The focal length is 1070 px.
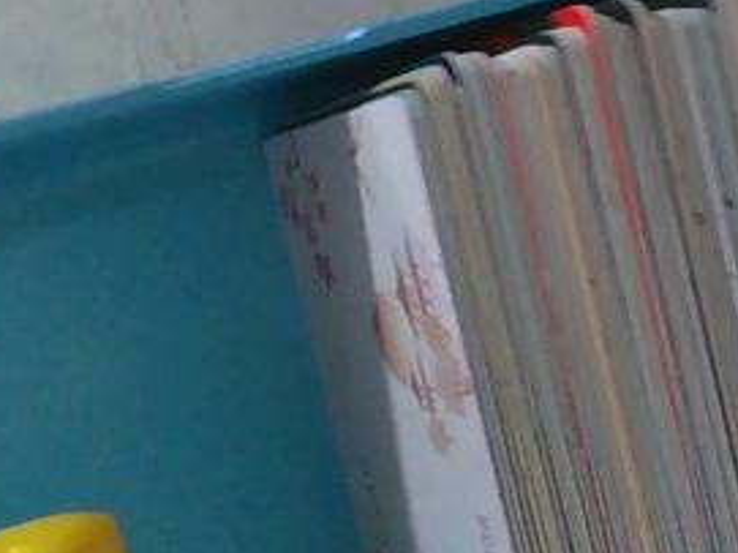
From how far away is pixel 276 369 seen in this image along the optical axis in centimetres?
17.1

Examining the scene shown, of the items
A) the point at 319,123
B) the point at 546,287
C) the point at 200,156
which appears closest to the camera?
the point at 546,287

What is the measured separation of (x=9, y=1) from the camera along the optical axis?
0.539ft

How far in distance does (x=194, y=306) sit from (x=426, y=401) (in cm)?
4.9

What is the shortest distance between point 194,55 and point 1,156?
0.110ft

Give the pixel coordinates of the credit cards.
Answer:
[674, 412]

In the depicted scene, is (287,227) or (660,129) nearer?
(660,129)

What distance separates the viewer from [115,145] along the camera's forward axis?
16.4 centimetres

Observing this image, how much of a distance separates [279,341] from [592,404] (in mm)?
62

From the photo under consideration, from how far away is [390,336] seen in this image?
13.9cm

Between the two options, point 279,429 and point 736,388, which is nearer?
point 736,388

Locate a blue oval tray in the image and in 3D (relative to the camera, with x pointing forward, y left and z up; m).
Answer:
(23,333), at (0.163, 0.050, -0.008)

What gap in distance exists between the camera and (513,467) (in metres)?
0.12

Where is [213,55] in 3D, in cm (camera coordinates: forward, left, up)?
(17.1, 2.4, 3.5)

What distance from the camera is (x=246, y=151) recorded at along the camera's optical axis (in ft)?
0.55

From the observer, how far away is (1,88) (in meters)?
0.17

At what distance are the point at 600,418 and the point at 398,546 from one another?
4.6 cm

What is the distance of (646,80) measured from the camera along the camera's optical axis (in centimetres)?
12.4

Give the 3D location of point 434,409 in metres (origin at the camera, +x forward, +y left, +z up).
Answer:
(0.132, -0.008, -0.016)
